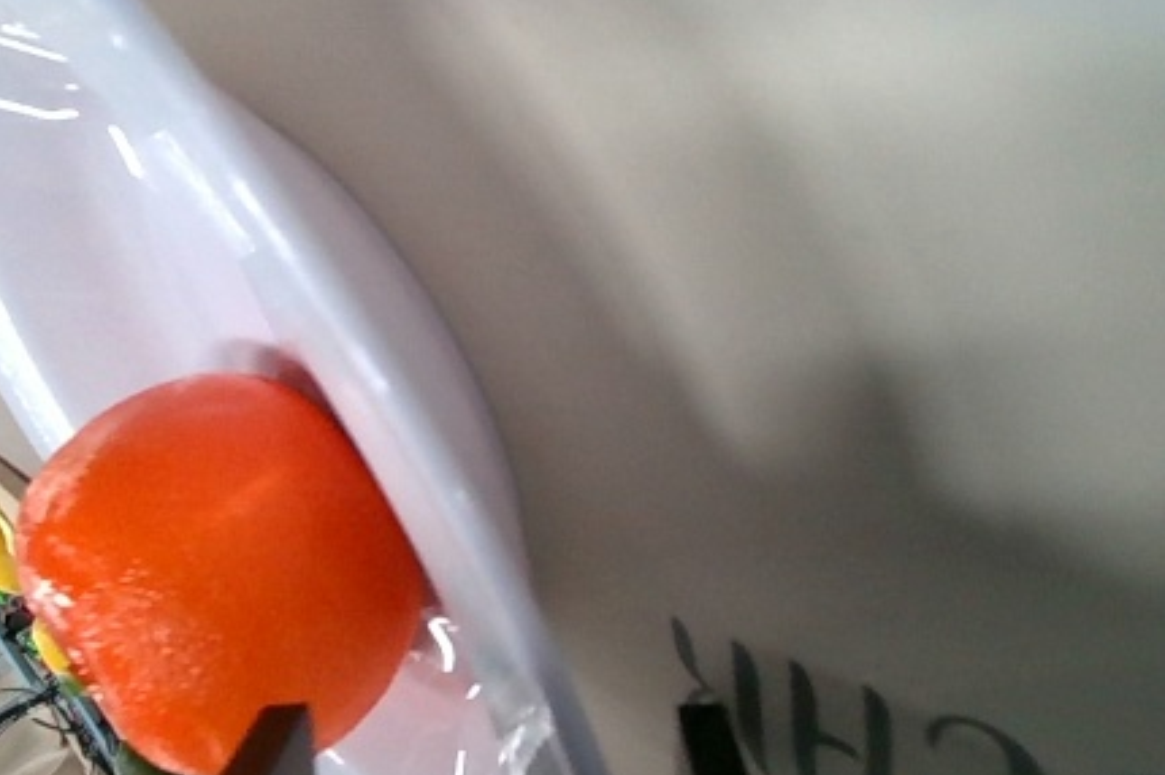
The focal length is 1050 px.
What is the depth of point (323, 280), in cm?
9.4
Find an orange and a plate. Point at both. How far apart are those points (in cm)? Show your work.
Orange: at (220, 570), depth ≈ 16.9 cm
Plate: at (117, 237), depth ≈ 22.1 cm
Offset across the image ≈ 7.2 cm
Depth offset = 22.1 − 16.9 = 5.2 cm
Straight-line distance = √(offset across the image² + depth offset²) = √(7.2² + 5.2²) = 8.9 cm
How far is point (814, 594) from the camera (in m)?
0.123
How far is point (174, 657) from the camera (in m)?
0.167
